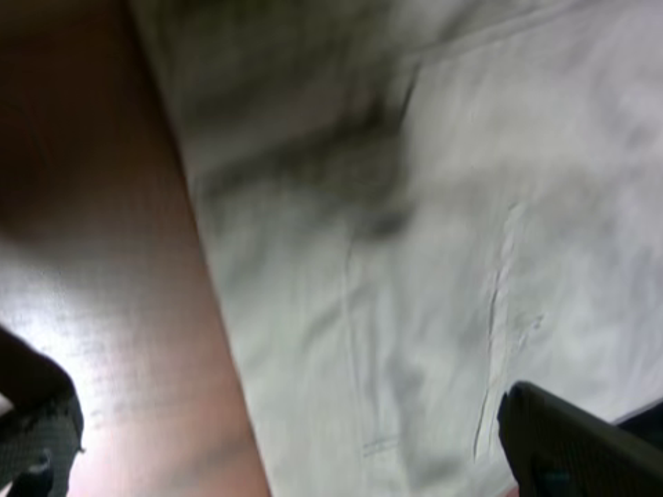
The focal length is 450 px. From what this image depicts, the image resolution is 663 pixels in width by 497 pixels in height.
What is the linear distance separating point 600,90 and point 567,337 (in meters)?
0.141

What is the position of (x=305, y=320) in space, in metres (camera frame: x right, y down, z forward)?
(-0.008, 0.021, 0.127)

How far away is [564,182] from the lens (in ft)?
0.630

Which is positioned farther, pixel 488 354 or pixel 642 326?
pixel 642 326

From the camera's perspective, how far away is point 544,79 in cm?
15.6

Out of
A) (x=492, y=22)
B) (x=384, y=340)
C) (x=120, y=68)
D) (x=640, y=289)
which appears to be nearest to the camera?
(x=120, y=68)

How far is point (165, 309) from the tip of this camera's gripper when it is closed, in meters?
0.034

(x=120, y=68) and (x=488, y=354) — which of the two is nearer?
(x=120, y=68)

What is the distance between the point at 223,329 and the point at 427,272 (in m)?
0.076

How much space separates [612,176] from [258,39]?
195 mm

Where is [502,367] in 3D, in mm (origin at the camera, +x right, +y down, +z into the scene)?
(82, 58, 225)

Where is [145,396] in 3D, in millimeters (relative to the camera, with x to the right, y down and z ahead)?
(-44, 35, 103)

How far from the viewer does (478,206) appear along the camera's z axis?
0.524ft

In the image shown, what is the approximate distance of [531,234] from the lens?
0.626 ft

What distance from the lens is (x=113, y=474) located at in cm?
10.5

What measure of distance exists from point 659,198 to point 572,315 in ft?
0.282

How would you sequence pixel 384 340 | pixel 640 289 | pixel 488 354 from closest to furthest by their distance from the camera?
1. pixel 384 340
2. pixel 488 354
3. pixel 640 289

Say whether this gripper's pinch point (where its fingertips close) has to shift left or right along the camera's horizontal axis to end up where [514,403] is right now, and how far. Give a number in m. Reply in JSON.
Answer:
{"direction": "right", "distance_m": 0.046}

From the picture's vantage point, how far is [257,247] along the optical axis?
0.108m

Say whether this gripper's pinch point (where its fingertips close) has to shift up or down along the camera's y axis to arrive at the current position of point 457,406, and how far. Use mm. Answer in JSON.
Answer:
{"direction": "down", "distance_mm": 39}

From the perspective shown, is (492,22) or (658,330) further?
(658,330)

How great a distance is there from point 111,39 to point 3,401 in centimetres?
7.2

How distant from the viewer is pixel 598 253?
24.5 cm

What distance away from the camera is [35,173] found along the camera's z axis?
7.2cm

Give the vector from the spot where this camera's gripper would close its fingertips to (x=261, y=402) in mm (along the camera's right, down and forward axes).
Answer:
(-11, 11, 34)

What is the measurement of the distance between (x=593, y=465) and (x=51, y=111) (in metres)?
0.102

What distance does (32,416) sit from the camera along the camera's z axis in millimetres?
74
